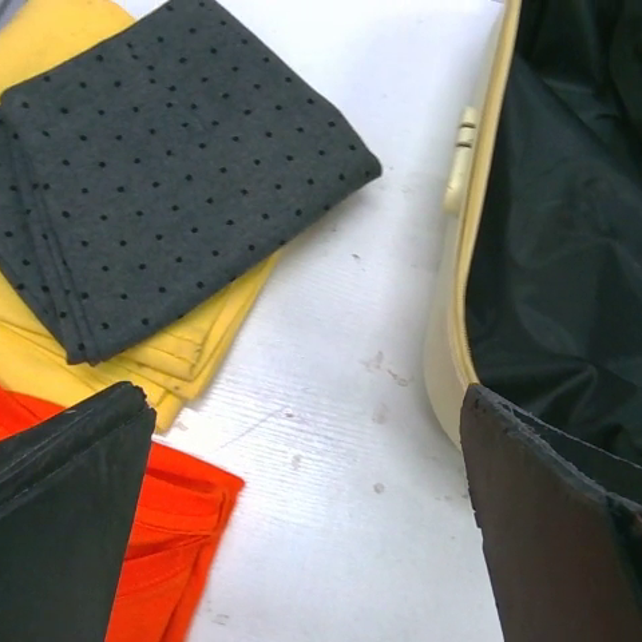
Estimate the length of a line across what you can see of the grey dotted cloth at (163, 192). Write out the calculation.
Actual size: about 18.5 cm
Endpoints: (69, 60), (228, 284)
Size in the image = sqrt((228 - 69)^2 + (284 - 60)^2) = 275 px
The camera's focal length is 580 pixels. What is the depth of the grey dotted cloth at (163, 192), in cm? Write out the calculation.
Distance from the camera = focal length * actual size / size in the image = 580 * 18.5 / 275 = 39.0 cm
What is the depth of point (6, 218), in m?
0.359
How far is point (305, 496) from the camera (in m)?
0.379
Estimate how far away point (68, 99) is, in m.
0.375
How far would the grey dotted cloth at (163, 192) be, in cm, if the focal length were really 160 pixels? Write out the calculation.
Distance from the camera = focal length * actual size / size in the image = 160 * 18.5 / 275 = 10.8 cm
